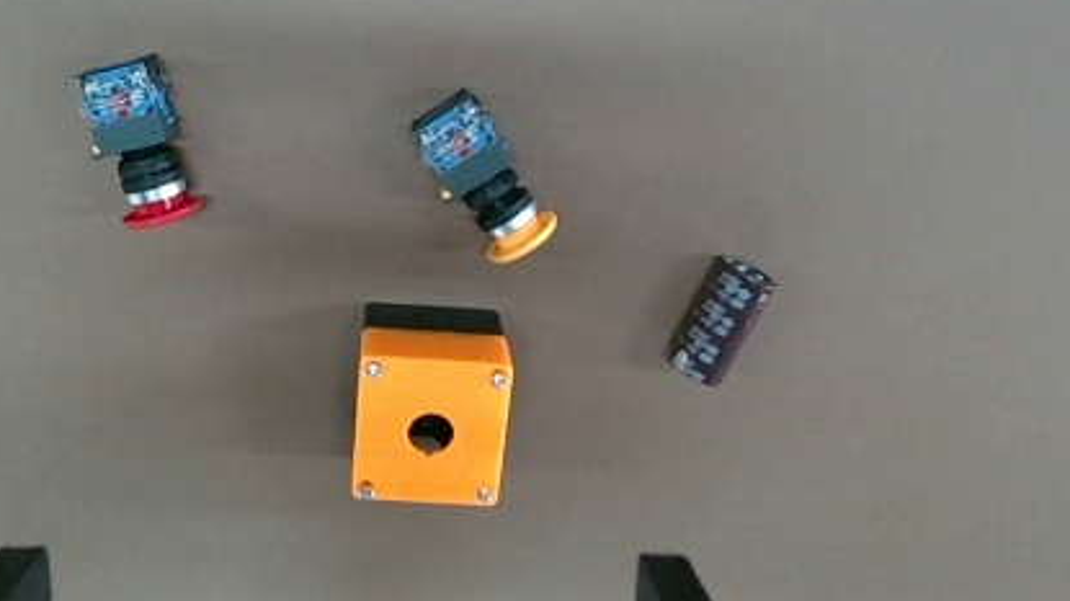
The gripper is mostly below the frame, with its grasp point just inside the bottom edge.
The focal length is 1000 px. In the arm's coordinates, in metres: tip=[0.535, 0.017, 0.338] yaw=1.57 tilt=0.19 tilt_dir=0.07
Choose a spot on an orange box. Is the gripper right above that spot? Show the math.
Orange box: at (439, 372)
Going straight down, the gripper lands at: (379, 129)
Offset right in the picture ≈ 0.026 m
Offset up in the picture ≈ -0.104 m
Picture right, in the arm's axes = (cos(yaw), sin(yaw)) = (cos(1.57), sin(1.57)) = (0.001, 1.000)
Picture up, in the arm's axes = (-sin(yaw), cos(yaw)) = (-1.000, 0.001)
Move = offset right × picture right + offset up × picture up = 0.026 × (0.001, 1.000) + (-0.104) × (-1.000, 0.001) = (0.104, 0.026) m
Target = tip + move = (0.535, 0.017) + (0.104, 0.026) = (0.639, 0.043) m
Distance to move = √(0.104² + 0.026²) = 0.107 m
Lined up (within 0.02 m)? 0.107 ≥ 0.02, so no
